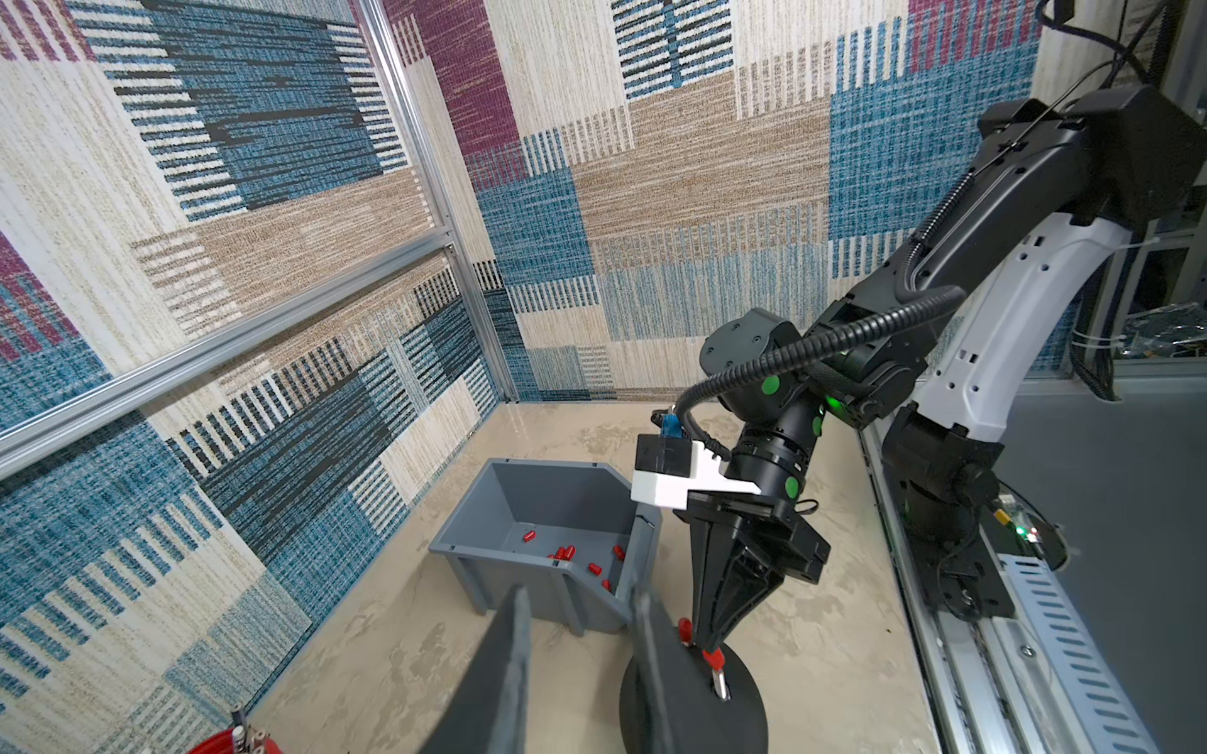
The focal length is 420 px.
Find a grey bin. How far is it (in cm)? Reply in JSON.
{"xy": [567, 501], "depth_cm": 61.0}
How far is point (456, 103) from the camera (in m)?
0.76
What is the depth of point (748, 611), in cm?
31.4
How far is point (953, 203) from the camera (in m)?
0.33
